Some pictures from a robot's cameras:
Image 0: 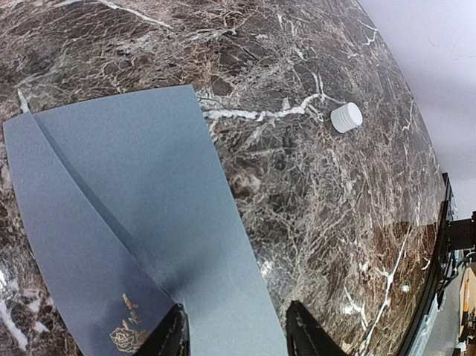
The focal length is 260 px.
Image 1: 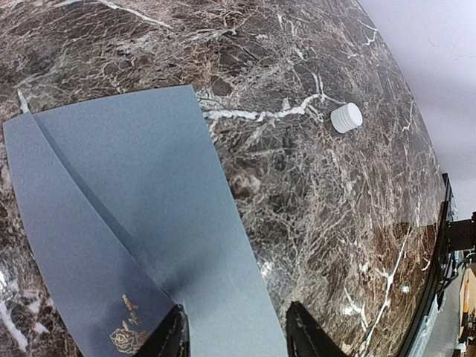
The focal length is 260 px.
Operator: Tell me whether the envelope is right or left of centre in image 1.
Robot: left
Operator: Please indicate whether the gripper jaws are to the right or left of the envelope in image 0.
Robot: right
